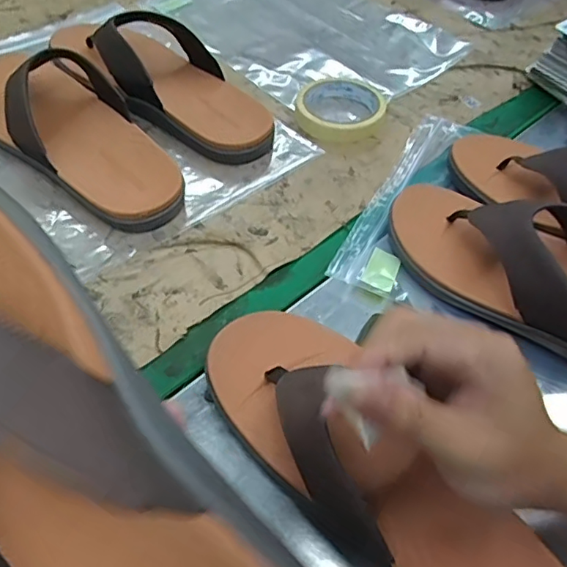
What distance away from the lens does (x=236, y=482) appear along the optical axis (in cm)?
34.8

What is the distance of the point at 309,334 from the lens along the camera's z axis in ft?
1.263

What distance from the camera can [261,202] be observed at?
0.508 m

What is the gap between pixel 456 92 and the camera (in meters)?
0.646

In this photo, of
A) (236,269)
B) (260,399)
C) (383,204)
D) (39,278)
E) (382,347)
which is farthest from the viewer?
(383,204)

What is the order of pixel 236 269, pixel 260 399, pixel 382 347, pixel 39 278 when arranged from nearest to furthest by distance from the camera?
pixel 39 278 < pixel 382 347 < pixel 260 399 < pixel 236 269

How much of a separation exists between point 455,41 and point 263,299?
1.648 ft

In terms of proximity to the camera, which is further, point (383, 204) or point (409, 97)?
point (409, 97)

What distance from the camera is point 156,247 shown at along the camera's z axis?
0.464 m

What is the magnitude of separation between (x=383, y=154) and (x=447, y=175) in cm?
7.2

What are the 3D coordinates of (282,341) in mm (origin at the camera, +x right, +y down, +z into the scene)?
(-1, 41, 379)

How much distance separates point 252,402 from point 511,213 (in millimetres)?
250

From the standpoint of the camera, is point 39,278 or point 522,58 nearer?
point 39,278

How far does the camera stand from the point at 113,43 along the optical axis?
53.5 centimetres

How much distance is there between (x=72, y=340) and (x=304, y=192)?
14.52 inches

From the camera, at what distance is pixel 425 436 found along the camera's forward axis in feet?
0.728

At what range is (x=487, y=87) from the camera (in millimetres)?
651

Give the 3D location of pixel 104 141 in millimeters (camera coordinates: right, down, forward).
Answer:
(-170, -135, 505)

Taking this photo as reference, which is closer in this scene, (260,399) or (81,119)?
(260,399)

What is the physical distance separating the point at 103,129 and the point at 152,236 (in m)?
0.127

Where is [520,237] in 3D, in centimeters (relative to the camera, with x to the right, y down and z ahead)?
(17.8, -3.4, 40.1)

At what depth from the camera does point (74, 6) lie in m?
0.738

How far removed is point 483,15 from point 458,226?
0.479 meters
